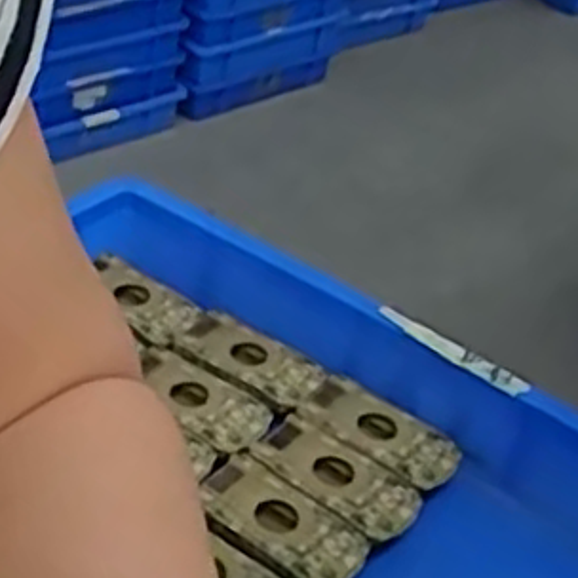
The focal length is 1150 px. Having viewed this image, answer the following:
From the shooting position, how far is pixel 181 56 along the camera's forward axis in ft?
6.535

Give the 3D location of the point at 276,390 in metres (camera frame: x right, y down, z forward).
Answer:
(-0.008, 0.065, 0.733)

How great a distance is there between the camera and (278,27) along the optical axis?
2026 mm

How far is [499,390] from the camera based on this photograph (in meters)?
0.698

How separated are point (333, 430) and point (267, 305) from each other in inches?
4.57

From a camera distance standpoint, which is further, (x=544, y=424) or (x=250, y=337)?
(x=250, y=337)

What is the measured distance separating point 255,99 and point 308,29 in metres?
0.159

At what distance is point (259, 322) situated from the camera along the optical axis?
788 millimetres

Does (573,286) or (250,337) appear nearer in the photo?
(250,337)

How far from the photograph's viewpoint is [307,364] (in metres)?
0.757

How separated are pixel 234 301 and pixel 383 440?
0.510 ft

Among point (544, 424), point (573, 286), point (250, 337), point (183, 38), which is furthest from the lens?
point (183, 38)

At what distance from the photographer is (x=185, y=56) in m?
1.991

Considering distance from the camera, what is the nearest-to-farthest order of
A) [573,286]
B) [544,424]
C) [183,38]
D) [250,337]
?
[544,424], [250,337], [573,286], [183,38]

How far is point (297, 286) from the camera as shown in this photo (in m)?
0.761

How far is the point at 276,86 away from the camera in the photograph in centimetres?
216.4

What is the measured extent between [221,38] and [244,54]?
83 mm

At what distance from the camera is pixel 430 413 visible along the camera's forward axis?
0.732 meters

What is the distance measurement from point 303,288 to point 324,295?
1.6cm

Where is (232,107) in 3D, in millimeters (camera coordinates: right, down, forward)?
(-105, -336, 2145)

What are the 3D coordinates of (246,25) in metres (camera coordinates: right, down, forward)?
(-0.074, -0.448, 1.973)

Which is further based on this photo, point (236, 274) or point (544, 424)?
point (236, 274)

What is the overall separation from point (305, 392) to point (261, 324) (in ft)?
0.245
